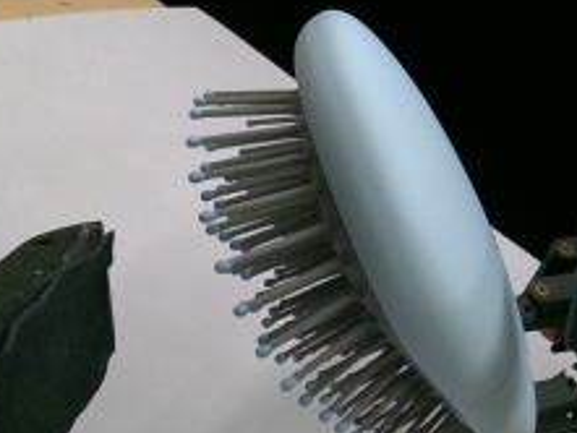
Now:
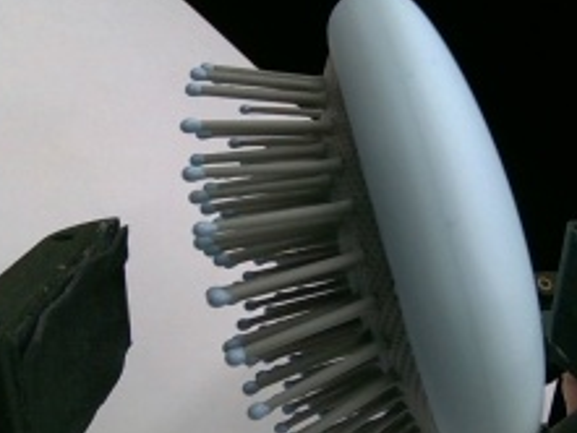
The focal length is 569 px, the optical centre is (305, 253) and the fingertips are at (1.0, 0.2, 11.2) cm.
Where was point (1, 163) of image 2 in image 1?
[68, 182]
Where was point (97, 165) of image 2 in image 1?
[152, 179]
